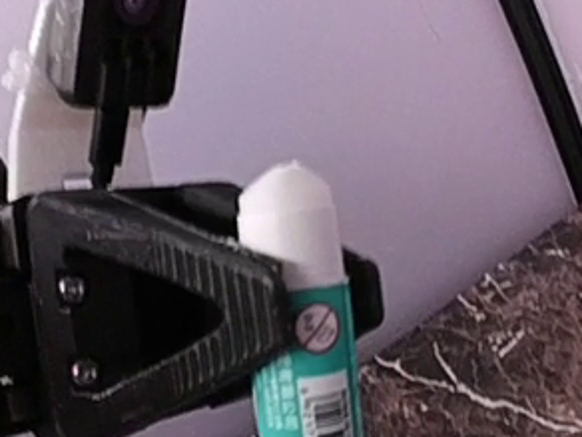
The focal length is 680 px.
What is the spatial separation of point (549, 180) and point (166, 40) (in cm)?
74.5

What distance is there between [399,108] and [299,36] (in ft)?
0.464

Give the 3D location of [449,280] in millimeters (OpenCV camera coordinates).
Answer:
(191, 75, 811)

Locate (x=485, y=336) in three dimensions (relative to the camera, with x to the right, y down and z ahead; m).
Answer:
(0.198, 0.120, 0.672)

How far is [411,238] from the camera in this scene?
786 mm

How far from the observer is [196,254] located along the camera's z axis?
0.459ft

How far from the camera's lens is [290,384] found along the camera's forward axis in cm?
13.5

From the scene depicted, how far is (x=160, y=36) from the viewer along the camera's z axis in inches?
7.72

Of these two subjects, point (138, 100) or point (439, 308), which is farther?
point (439, 308)

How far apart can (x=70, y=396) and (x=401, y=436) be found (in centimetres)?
49.4

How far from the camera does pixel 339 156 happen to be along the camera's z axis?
74.0cm

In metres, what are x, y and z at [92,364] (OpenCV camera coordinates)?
(-0.050, 0.036, 0.163)

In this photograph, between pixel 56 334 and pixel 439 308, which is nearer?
pixel 56 334

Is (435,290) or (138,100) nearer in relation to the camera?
(138,100)

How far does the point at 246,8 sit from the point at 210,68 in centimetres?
7.3

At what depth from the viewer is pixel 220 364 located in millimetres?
137

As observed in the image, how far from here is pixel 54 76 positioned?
18.9 centimetres

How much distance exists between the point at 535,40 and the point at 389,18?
194mm

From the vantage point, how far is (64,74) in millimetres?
185

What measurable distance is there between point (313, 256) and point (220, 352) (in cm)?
2.7

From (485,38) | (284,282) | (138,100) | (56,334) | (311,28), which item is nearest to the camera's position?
(284,282)

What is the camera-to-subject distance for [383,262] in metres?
0.781

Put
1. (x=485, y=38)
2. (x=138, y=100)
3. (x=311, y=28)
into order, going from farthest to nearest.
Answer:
(x=485, y=38), (x=311, y=28), (x=138, y=100)
